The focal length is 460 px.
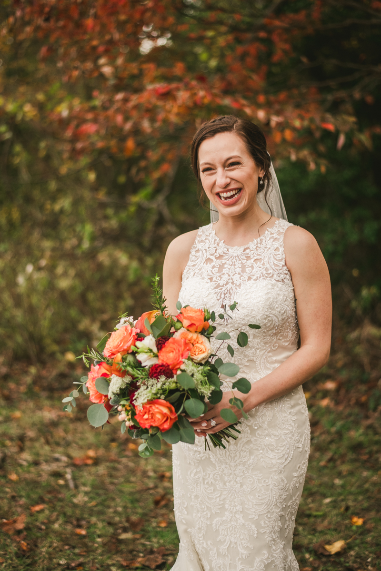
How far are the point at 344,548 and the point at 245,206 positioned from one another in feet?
8.09

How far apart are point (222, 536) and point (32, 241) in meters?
6.02

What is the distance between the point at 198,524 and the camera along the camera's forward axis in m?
2.32

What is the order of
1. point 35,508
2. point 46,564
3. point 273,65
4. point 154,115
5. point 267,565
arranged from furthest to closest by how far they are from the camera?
point 273,65 > point 154,115 > point 35,508 > point 46,564 > point 267,565

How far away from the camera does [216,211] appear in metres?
2.76

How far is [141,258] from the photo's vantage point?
293 inches

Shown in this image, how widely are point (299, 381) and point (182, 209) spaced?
832 cm

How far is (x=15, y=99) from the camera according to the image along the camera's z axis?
630 centimetres

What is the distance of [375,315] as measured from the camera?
20.5ft

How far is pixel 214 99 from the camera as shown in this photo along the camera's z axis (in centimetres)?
393

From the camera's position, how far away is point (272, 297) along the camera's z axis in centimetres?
217

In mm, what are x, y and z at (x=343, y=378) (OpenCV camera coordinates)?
(1883, 1143, 5637)

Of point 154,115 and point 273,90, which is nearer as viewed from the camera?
point 154,115

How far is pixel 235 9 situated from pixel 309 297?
18.2 feet

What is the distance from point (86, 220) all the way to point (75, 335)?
1986mm

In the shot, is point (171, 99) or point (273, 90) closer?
point (171, 99)

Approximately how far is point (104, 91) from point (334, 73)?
3270mm

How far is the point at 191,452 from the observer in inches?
92.7

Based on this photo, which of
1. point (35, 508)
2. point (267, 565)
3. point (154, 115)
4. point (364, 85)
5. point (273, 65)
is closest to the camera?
point (267, 565)

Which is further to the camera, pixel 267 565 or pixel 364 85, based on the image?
pixel 364 85

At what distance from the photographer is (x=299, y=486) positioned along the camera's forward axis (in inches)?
89.5

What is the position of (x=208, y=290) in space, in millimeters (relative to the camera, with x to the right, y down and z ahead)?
(92, 25, 2281)

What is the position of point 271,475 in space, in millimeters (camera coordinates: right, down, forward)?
(386, 902, 2172)
